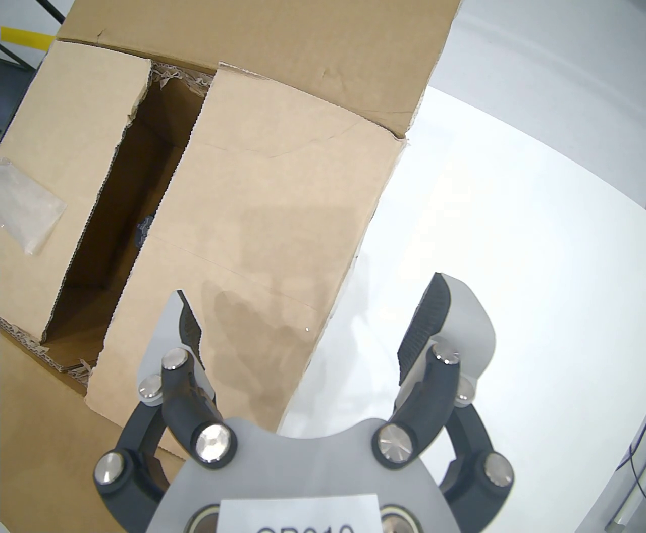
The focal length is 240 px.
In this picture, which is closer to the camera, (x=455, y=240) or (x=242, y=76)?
(x=242, y=76)

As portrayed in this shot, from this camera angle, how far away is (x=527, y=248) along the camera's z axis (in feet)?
0.910

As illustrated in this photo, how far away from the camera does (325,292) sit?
0.490 feet

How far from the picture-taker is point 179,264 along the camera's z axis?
15.6 centimetres

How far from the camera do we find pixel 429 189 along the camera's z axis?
293 mm

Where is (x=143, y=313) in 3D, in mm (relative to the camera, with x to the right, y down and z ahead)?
(-109, 27, 158)

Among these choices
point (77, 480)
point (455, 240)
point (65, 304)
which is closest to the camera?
point (77, 480)

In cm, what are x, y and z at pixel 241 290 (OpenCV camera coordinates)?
(-4.5, 1.2, 15.4)

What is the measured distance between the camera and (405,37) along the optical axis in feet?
0.452

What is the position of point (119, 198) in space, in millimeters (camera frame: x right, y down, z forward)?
(-226, -88, 278)

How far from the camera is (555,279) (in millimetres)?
272

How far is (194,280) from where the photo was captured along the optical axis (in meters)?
0.156

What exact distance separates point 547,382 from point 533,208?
0.210 metres

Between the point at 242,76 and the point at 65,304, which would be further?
the point at 65,304

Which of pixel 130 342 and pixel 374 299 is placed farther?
pixel 374 299

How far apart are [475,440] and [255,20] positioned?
253 millimetres

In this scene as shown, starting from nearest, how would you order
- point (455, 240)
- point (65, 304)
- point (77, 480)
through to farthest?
point (77, 480), point (65, 304), point (455, 240)

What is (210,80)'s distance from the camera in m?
0.160

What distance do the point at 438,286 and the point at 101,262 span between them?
1.202ft

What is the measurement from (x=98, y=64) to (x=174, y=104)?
0.189ft

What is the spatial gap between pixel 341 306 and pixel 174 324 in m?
0.226

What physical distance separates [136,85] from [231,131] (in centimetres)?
8.8

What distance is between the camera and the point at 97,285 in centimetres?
29.5
